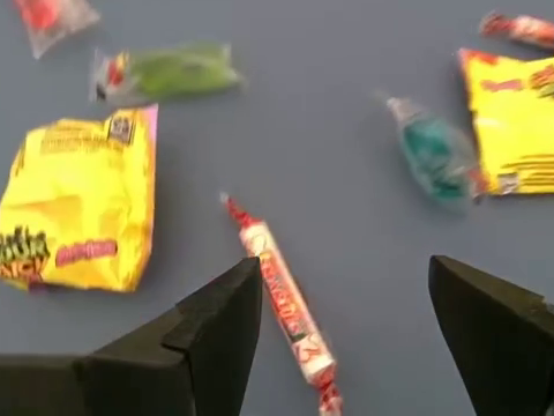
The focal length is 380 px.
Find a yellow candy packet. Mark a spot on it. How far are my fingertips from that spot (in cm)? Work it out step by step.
Where the fingertips would meet: at (343, 277), depth: about 11.0 cm
Yellow candy packet: at (76, 200), depth: about 13.8 cm
Ahead = object depth - fingertip depth = 13.8 - 11.0 = 2.8 cm
Right of the fingertips: about -9.7 cm
Down from the fingertips: about -2.3 cm
Total distance = sqrt(ahead^2 + right^2 + down^2) = sqrt(2.8^2 + (-9.7)^2 + (-2.3)^2) = 10.4 cm
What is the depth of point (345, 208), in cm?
17.1
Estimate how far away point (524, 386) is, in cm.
6.6
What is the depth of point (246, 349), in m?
0.094
